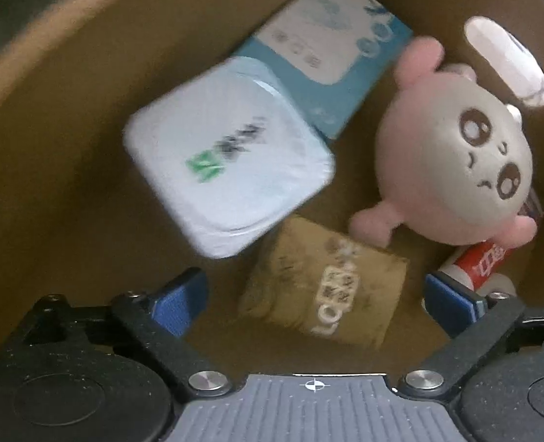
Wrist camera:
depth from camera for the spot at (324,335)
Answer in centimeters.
16.2 cm
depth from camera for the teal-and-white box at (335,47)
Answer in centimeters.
18.6 cm
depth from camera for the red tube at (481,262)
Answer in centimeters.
19.3 cm
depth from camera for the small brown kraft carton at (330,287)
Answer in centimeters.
16.4 cm
